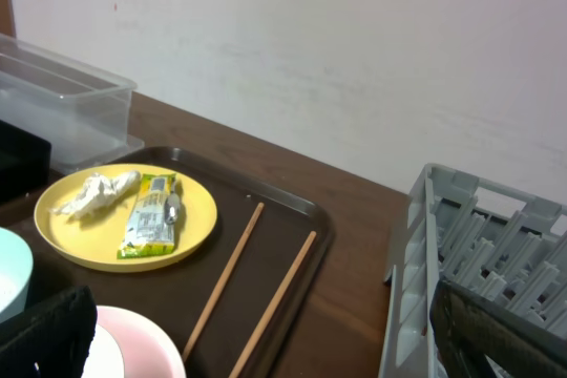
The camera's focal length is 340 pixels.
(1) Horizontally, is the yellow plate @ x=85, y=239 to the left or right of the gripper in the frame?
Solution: left
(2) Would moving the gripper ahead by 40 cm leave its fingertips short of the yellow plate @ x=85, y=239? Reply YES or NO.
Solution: NO
